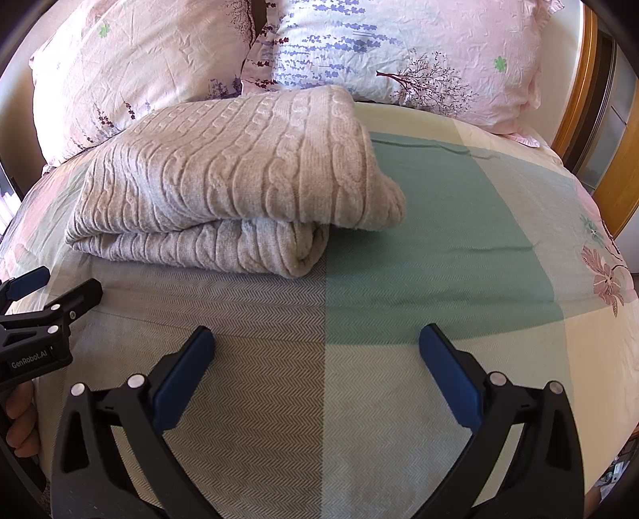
Operator: If you measured from the camera, would the surface at (x=175, y=410) or the surface at (x=373, y=202) be closer? Reply in plain English.
Robot: It looks like the surface at (x=175, y=410) is nearer.
Operator: Tell me how far into the scene the surface at (x=371, y=237) sits, measured from the camera. Reply in plain English.
Robot: I'd say 14.7 cm.
Operator: Depth reading at the surface at (x=317, y=163)? Reply in plain English.
Robot: That's 10.0 cm.
Operator: How far is the surface at (x=437, y=131) located from the surface at (x=317, y=163)? Reply in plain English.
Robot: I'd say 22.7 cm.
Operator: Between the surface at (x=175, y=410) and the surface at (x=260, y=341), how far is it? Reply in plain English.
Robot: Around 5.4 cm, point to point.
Operator: How far is the surface at (x=437, y=131) from me, looking through this camera? Reply in plain English.
Robot: Roughly 24.1 cm.
Operator: How far does the camera sit from the surface at (x=418, y=462)? Reply in plain English.
Robot: 7.2 cm or so.
